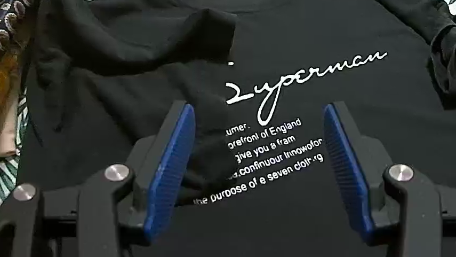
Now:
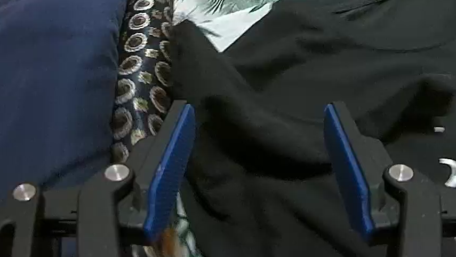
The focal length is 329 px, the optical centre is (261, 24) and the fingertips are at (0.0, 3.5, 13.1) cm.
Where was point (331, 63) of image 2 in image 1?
[162, 14]
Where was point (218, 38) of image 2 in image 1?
out of view
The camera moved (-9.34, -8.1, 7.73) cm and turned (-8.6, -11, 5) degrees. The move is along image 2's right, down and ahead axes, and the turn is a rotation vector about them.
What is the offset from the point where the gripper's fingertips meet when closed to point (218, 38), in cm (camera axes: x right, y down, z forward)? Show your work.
Match in image 1: out of view, so can't triangulate
Estimated depth ≈ 27.8 cm
Right of the camera = (x - centre x) × depth / focal length = (218 - 261) × 27.8 / 329 = -3.6 cm
Down from the camera = (y - centre y) × depth / focal length = (38 - 24) × 27.8 / 329 = 1.2 cm
Offset = (right, down, depth) - fingertips = (-3.6, 1.2, 27.8) - (0.0, 3.5, 13.1) = (-3.6, -2.3, 14.7) cm
If I closed now, would that point be between the fingertips? no
